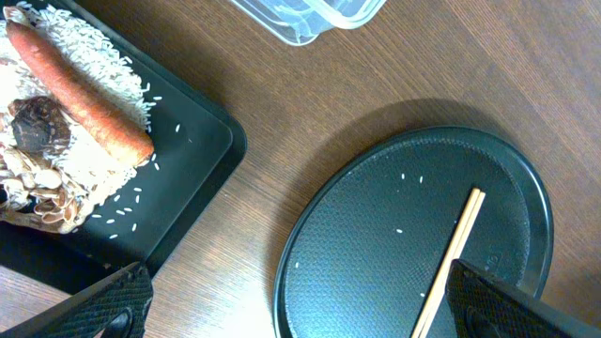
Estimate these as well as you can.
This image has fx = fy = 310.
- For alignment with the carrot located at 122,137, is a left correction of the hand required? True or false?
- True.
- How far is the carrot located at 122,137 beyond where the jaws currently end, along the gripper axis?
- The carrot located at 122,137 is 0.143 m ahead.
